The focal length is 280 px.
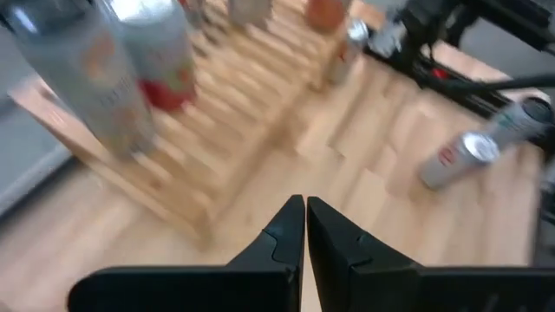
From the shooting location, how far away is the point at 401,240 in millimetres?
469

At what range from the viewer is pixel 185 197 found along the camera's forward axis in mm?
282

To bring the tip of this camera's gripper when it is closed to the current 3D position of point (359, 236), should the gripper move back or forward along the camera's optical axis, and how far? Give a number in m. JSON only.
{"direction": "back", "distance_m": 0.039}

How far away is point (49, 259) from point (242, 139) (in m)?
0.327

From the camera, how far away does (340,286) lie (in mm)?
65

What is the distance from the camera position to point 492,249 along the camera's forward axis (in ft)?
1.586

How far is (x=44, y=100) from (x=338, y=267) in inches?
14.83

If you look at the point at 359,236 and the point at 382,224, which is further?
the point at 382,224

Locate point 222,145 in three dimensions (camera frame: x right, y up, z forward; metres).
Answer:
(-0.064, 0.015, 0.314)

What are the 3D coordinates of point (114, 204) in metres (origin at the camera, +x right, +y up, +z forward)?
(-0.255, -0.070, 0.430)

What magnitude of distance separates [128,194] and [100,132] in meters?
0.232

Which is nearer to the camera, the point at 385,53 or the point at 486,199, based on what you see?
the point at 486,199

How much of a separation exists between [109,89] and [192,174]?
117mm

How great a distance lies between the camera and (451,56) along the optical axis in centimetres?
69.3

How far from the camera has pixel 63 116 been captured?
0.995 ft

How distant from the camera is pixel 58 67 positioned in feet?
0.560

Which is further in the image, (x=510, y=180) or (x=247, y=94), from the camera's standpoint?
(x=510, y=180)

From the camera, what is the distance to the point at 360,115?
22.80 inches

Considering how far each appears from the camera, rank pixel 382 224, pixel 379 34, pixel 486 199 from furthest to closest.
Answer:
pixel 379 34 → pixel 486 199 → pixel 382 224

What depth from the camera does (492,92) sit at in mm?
632

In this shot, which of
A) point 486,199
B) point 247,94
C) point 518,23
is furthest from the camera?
point 518,23

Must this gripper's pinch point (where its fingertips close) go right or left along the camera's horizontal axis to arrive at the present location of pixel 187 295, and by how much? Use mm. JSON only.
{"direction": "left", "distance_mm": 22}

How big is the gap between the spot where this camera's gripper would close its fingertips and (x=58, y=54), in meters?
0.172

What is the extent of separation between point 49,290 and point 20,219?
116 mm

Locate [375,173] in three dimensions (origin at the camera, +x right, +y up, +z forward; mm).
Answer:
(178, -28, 522)

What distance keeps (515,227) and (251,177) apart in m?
0.491

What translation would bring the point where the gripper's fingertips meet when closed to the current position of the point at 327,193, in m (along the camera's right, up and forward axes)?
(0.073, -0.042, 0.381)
